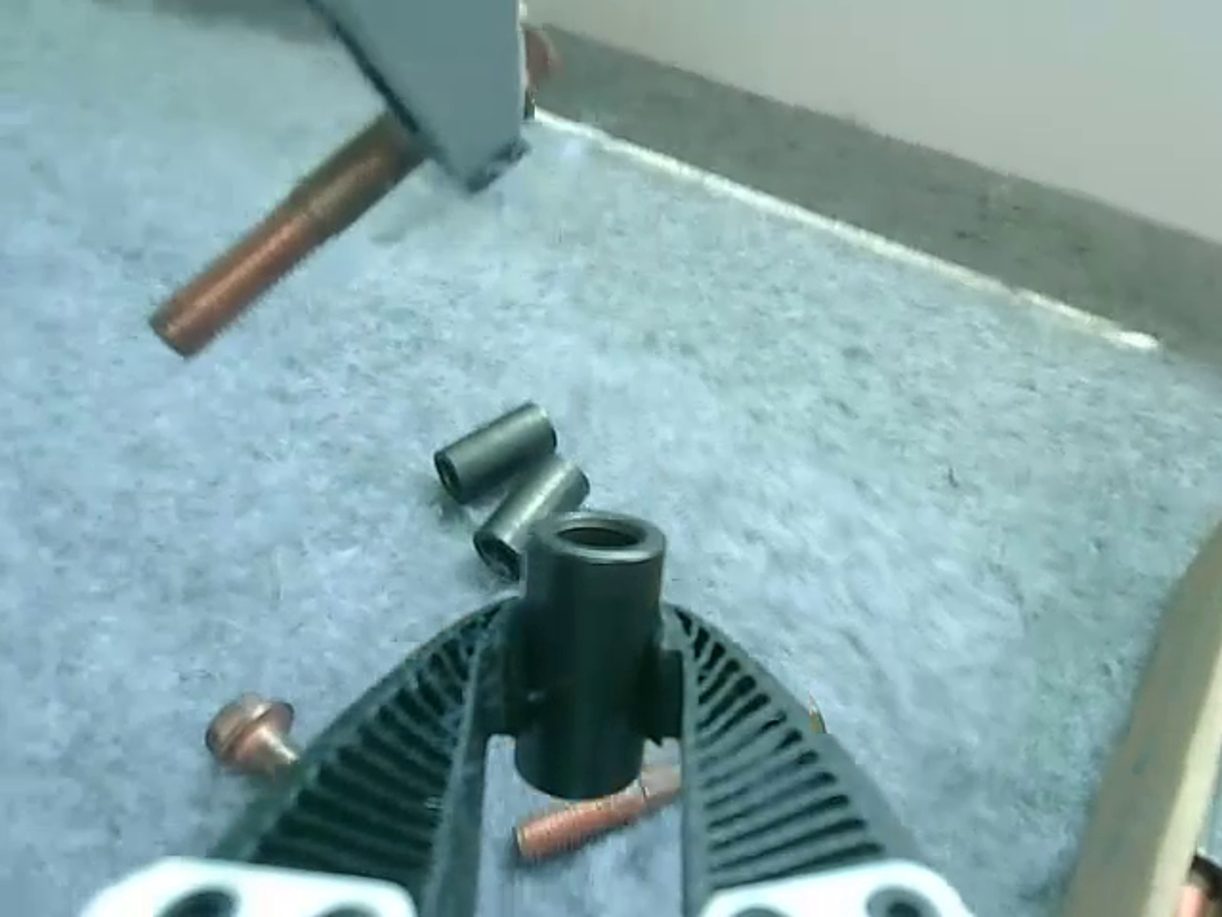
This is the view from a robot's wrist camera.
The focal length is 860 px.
Input: The copper bolt at (249, 730) width? Reply in plain English.
Output: roughly 1.7 cm
Input: camera to the copper bolt at (249, 730) distance pls
Reply in plain English.
Output: Somewhere near 19.2 cm.
